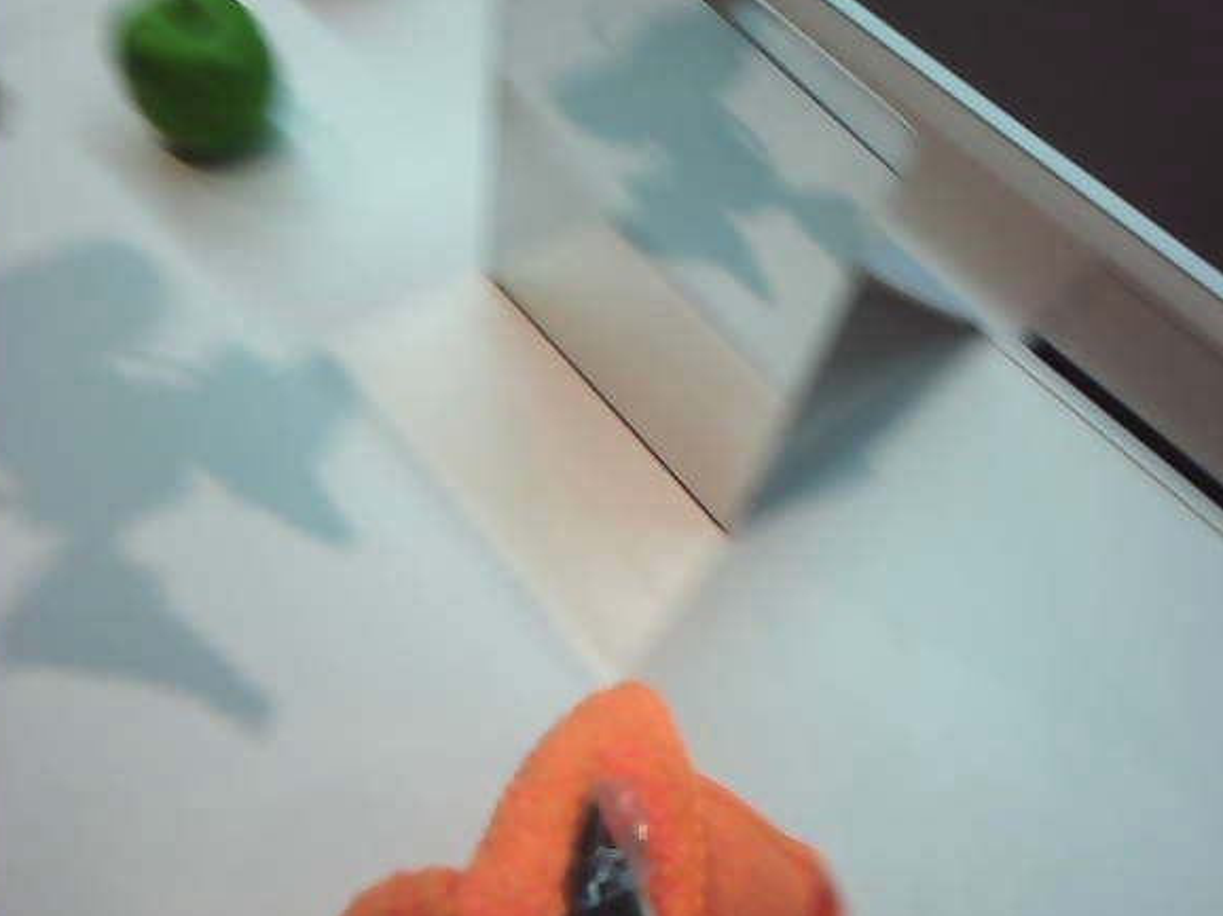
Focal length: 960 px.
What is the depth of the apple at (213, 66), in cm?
49.9
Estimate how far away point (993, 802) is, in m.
0.423
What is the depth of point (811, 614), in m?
0.458
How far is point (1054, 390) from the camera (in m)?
0.550
